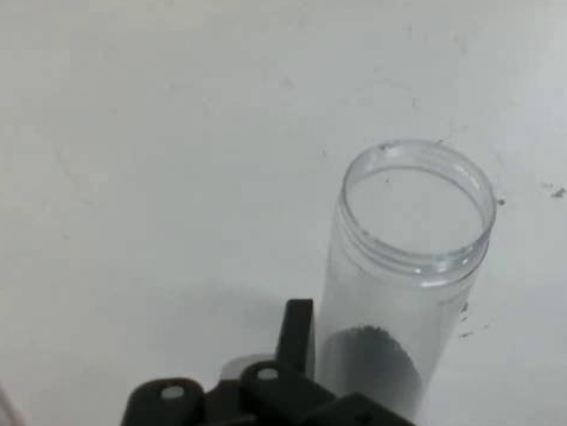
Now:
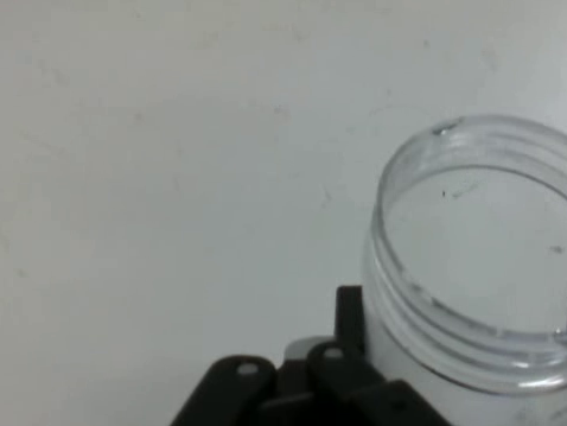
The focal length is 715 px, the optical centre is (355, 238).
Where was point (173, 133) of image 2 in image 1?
[203, 98]
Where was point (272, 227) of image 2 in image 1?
[280, 177]
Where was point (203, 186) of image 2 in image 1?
[227, 143]
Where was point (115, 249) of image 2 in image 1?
[160, 189]
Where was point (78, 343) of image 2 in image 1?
[135, 258]
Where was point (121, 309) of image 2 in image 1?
[166, 234]
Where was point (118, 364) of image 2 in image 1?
[164, 274]
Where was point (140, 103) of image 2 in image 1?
[176, 72]
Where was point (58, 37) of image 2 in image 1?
[108, 12]
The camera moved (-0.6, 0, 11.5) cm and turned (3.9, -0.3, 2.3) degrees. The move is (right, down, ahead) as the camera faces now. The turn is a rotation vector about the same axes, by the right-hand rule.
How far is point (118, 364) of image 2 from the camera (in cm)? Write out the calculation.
Match in image 1: (164, 274)
Lens distortion: small
Without the rotation = (164, 274) rotated by (-3.9, 0.3, -2.3) degrees = (169, 331)
Disparity in x = 169 - 118 = 51 px
Pixels from centre = 169 - 355 = -186 px
Depth = (focal length * move right - pixels from centre * move ahead) / disparity = (715 * (-0.6) - (-186) * 11.5) / 51 = (-429 - (-2139)) / 51 = 1710 / 51 = 33.5 cm
